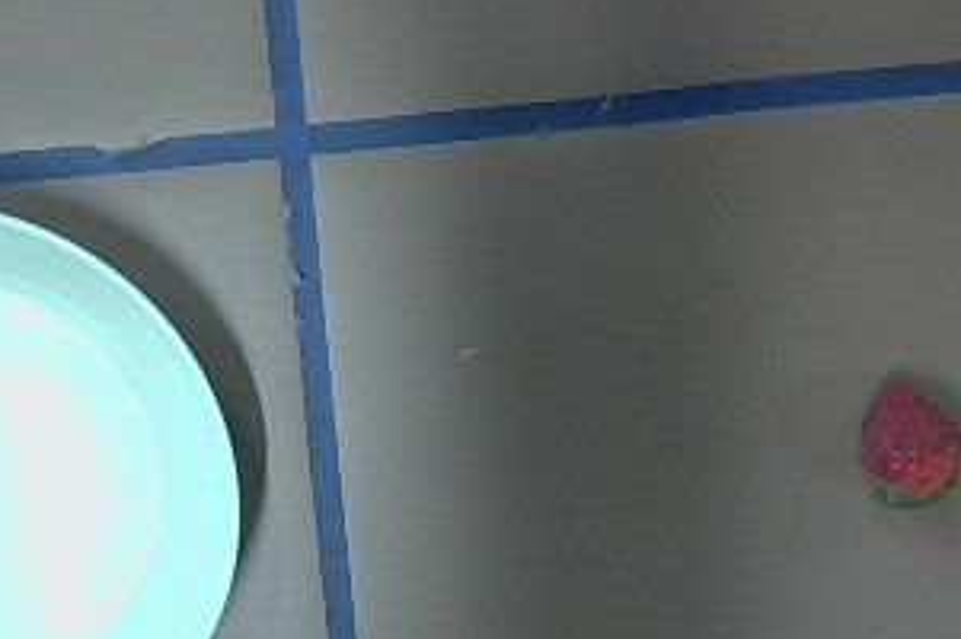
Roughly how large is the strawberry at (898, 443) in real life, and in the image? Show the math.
True size ≈ 3.3 cm
Endpoints: (862, 425), (959, 474)
Apparent size = √((959 − 862)² + (474 − 425)²) = 109 px
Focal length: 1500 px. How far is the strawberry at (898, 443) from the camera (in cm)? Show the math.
Depth = focal length × true size ÷ apparent size = 1500 × 3.3 ÷ 109 = 45.4 cm
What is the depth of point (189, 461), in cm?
48.4
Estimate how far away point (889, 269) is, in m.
0.481
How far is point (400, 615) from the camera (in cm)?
51.0
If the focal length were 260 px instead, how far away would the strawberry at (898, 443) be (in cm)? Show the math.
Depth = focal length × true size ÷ apparent size = 260 × 3.3 ÷ 109 = 7.9 cm
